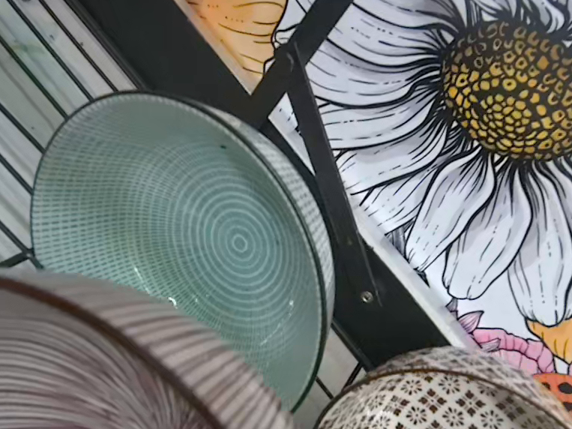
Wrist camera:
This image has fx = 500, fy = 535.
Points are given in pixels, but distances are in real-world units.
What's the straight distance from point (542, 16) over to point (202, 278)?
10.2in.
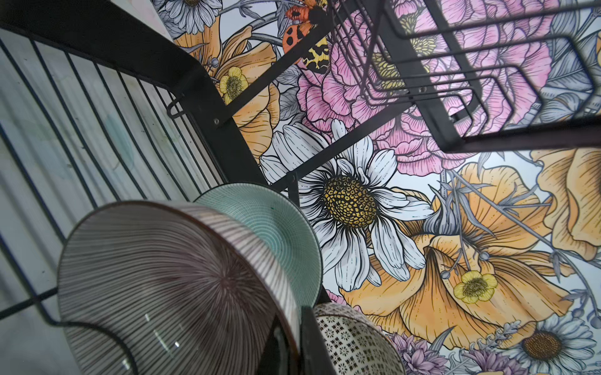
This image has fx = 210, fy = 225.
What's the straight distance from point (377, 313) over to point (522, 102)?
15.5in.
